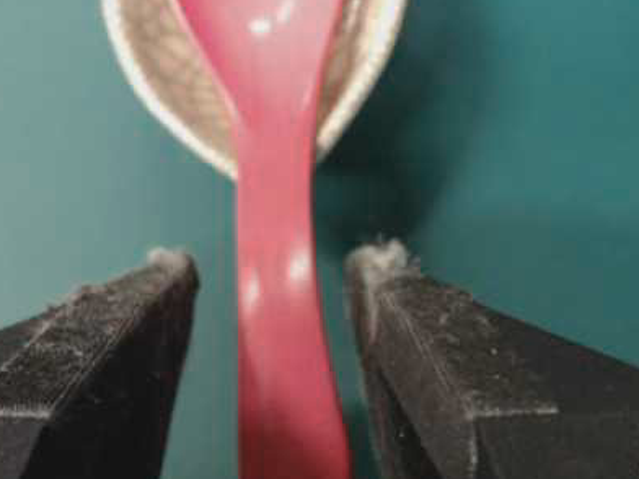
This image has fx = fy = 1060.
[request] camera to the spot at 462,95 distance pls
In inches, please. Just the number.
[reply] 8.7
[request] camera to the spot at 380,219 distance pls
In inches, please. Just the number.
[reply] 8.3
[request] camera to the spot at 229,398 distance pls
In inches, please. Just the number.
[reply] 7.7
